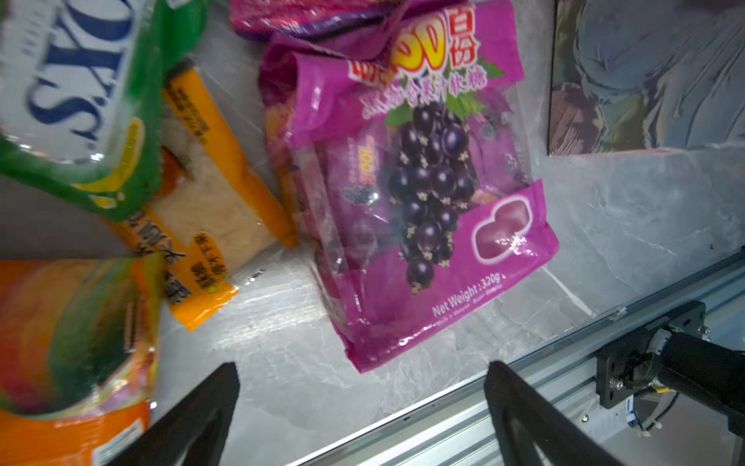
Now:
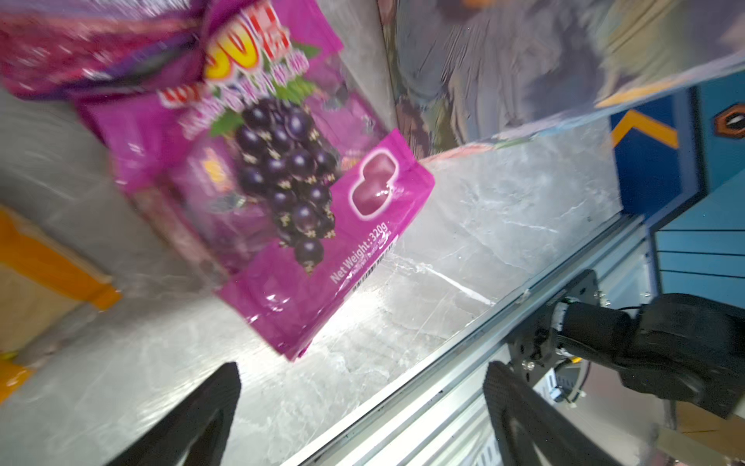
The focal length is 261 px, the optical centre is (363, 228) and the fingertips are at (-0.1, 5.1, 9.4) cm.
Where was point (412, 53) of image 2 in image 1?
[607, 39]
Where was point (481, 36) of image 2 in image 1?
[742, 31]
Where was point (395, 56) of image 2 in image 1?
[573, 38]
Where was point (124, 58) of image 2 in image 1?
[326, 18]
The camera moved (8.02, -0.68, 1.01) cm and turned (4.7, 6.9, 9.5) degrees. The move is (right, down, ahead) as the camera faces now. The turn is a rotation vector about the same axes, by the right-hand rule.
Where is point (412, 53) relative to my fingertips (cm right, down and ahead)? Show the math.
Match in image 1: (607, 39)
Lens distortion: small
Without the rotation = (607, 39) rotated by (-4.7, -6.9, -9.5) degrees = (516, 55)
Shift in x = 516 - 412 = 104 px
Pixels from centre = 516 - 363 = 153 px
Depth = (focal length * move right - pixels from centre * move ahead) / shift = (261 * 8.02 - 153 * 1.01) / 104 = (2093.22 - 154.53) / 104 = 1938.69 / 104 = 18.6 cm
Right of the camera ≈ 3.5 cm
Down from the camera ≈ -11.6 cm
Offset = (right, down, depth) - fingertips = (3.5, -11.6, 18.6) - (-0.1, 5.1, 9.4) = (3.6, -16.7, 9.2) cm
Would closing now pinch that exact spot? no
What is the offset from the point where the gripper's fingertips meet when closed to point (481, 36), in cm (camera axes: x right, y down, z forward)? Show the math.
Match in image 1: (742, 31)
Lens distortion: small, but non-square pixels can throw off triangulation
Depth ≈ 13.3 cm
Right of the camera ≈ 6.0 cm
Down from the camera ≈ -9.2 cm
Offset = (right, down, depth) - fingertips = (6.0, -9.2, 13.3) - (-0.1, 5.1, 9.4) = (6.1, -14.3, 3.9) cm
Would closing now pinch that exact spot? no
